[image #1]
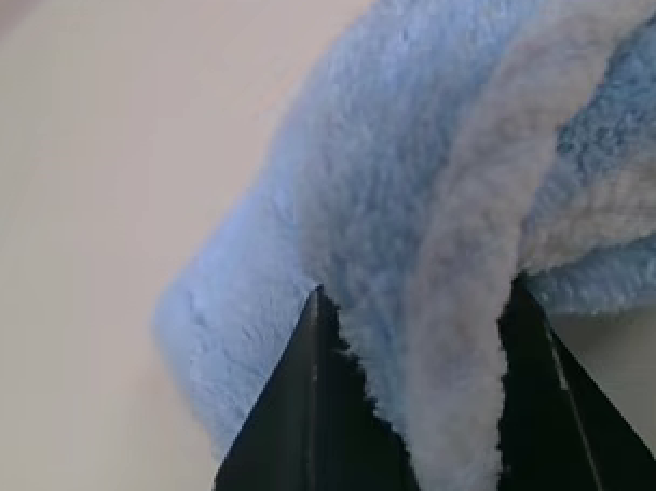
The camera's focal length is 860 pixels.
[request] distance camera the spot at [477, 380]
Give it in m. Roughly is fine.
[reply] 0.06 m
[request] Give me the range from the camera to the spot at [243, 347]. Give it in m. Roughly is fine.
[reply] 0.12 m
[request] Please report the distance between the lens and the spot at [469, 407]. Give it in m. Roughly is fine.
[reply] 0.06 m
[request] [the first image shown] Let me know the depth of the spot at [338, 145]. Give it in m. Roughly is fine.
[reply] 0.08 m
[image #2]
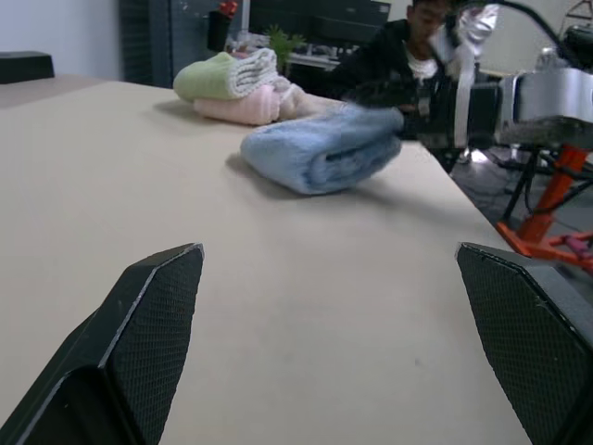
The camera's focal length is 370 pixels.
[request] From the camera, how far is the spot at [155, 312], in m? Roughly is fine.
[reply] 0.07 m
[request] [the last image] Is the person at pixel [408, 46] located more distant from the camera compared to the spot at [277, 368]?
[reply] Yes
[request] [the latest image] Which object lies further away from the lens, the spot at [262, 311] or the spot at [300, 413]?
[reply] The spot at [262, 311]
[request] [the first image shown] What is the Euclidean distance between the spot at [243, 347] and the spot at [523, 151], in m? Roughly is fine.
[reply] 0.07 m
